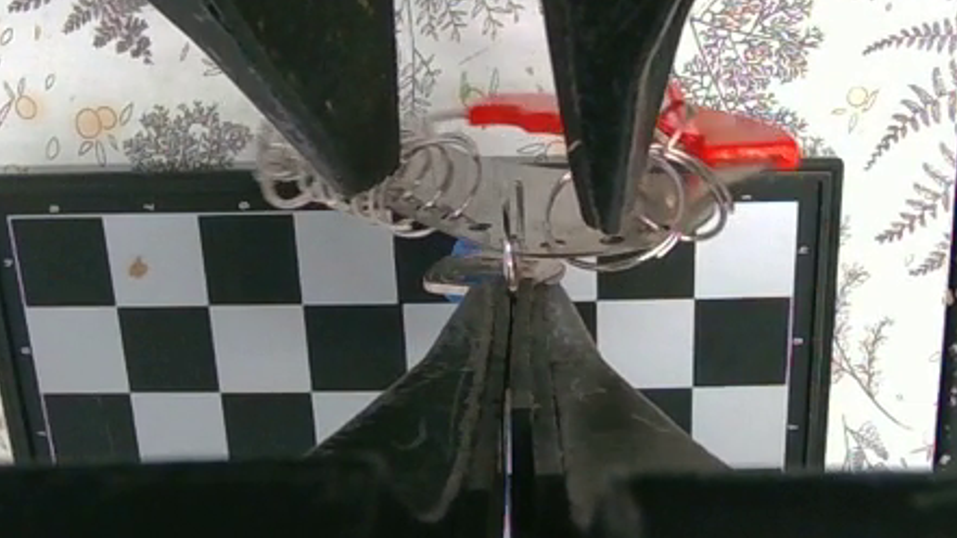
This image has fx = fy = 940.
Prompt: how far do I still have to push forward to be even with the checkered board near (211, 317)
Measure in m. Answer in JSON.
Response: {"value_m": 0.103}

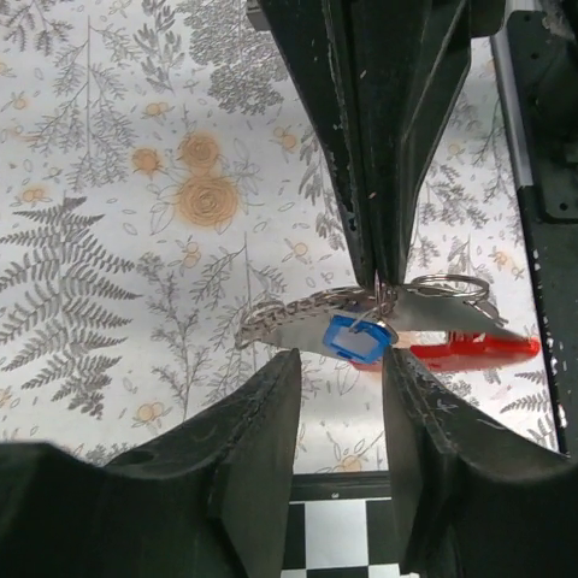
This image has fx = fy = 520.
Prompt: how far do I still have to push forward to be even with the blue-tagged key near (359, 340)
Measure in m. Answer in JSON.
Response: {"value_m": 0.007}

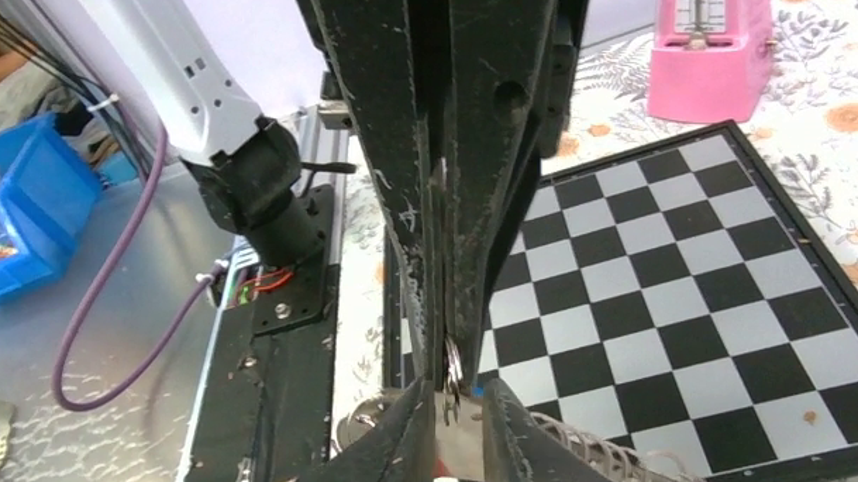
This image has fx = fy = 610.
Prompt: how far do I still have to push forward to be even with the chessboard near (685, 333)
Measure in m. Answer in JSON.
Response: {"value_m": 0.161}

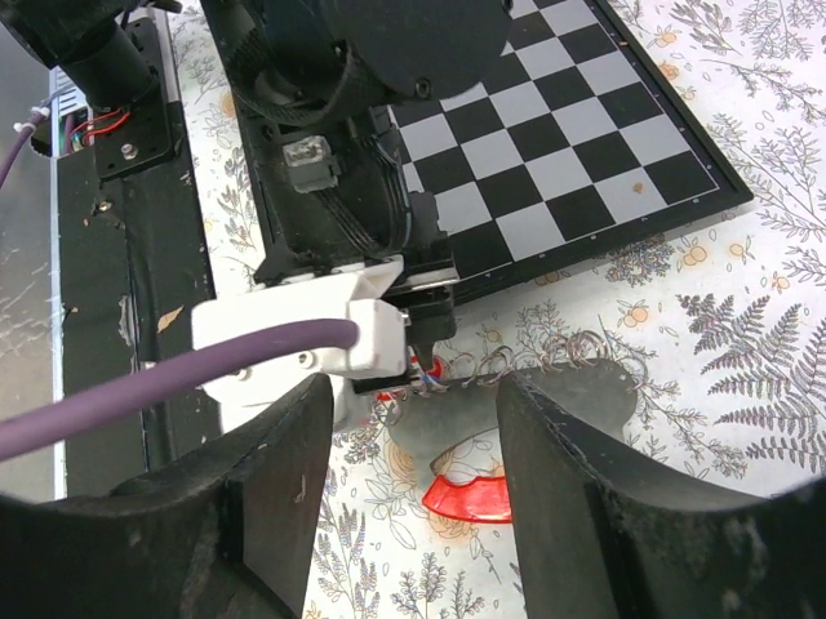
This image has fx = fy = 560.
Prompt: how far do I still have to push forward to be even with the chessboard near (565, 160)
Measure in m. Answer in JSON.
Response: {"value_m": 0.252}

